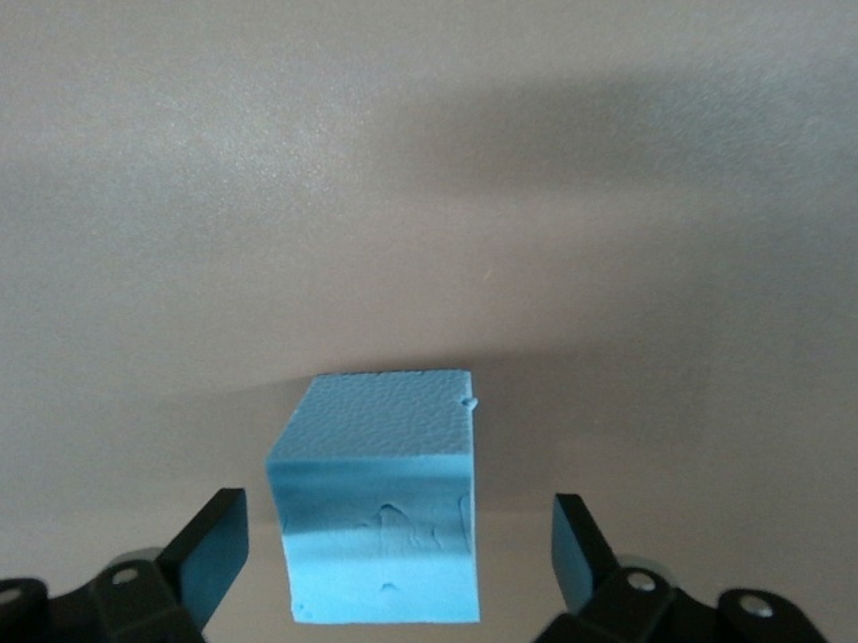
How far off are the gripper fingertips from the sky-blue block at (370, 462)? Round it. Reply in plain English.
Right now, the sky-blue block at (370, 462) is 4 cm from the gripper tips.
